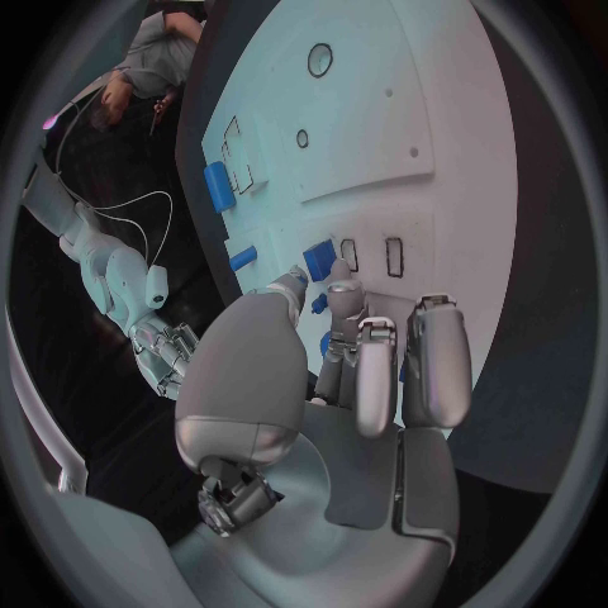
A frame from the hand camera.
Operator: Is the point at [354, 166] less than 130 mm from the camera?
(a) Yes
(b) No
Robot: (a)
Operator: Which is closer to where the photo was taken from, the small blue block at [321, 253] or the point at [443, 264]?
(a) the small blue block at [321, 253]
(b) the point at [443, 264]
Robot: (b)
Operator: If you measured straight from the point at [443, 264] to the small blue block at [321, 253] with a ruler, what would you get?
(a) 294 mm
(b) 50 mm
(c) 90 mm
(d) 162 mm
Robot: (c)
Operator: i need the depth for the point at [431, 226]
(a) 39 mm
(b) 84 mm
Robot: (b)
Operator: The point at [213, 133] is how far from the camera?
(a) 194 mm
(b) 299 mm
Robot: (a)
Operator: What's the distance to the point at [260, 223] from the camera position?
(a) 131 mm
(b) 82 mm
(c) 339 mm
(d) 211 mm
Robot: (d)
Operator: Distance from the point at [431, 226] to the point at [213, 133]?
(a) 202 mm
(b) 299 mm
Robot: (b)
